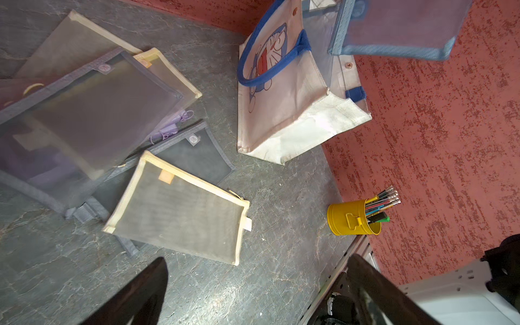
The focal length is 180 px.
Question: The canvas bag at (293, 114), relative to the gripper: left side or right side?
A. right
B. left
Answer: A

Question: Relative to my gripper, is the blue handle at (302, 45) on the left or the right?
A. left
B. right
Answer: B

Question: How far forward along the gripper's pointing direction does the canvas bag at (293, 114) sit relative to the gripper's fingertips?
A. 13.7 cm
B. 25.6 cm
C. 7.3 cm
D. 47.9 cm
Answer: B

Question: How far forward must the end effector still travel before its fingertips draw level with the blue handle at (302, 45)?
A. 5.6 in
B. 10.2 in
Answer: B

